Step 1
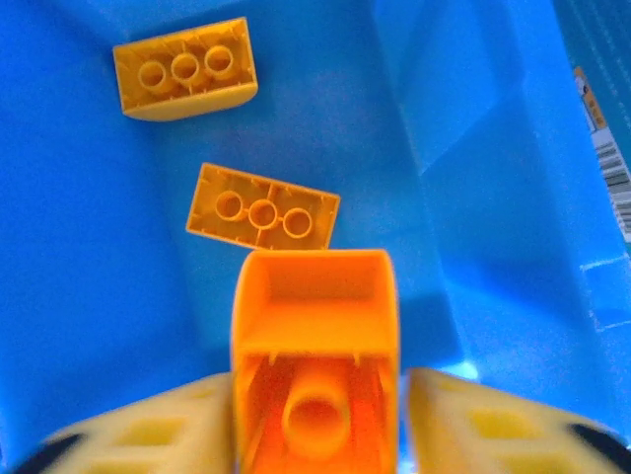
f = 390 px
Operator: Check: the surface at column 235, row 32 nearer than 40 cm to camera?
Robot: Yes
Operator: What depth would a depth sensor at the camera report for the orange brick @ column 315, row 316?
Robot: 8.8 cm
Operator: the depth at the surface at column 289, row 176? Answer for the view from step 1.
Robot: 19.3 cm
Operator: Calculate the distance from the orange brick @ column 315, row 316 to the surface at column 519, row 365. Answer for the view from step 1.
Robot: 7.5 cm
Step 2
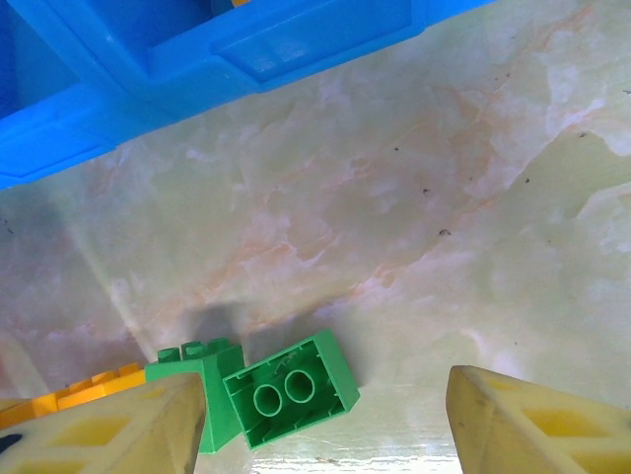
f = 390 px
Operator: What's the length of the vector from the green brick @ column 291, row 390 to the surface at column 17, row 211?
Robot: 22.6 cm
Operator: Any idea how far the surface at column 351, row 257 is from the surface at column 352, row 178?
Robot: 3.6 cm
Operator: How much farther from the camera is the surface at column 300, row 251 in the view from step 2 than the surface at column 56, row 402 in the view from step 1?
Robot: 7.9 cm
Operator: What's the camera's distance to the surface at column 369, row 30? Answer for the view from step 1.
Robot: 19.0 cm
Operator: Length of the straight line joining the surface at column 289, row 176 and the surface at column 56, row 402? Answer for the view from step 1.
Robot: 13.0 cm
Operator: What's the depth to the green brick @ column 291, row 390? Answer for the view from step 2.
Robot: 15.6 cm
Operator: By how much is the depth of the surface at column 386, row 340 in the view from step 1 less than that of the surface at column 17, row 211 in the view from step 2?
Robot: 17.6 cm
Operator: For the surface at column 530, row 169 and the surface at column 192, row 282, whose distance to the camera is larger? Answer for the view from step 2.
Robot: The surface at column 192, row 282
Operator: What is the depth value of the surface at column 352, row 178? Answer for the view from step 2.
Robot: 17.4 cm
